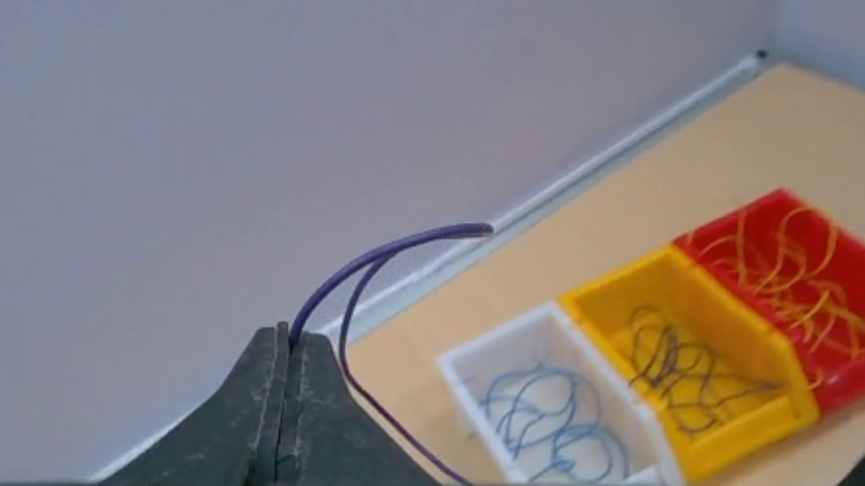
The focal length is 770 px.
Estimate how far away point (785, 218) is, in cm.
69.2
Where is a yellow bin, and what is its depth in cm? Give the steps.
Position in the image: (720, 377)
Opposite edges: (632, 263), (763, 445)
Apparent size = √((763 − 632)² + (445 − 263)²) = 224 px
True size ≈ 18.1 cm
Depth = focal length × true size / apparent size = 770 × 18.1 / 224 = 62.2 cm
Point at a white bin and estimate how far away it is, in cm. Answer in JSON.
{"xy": [559, 420], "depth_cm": 67.9}
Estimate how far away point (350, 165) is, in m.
0.731
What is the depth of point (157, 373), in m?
0.757
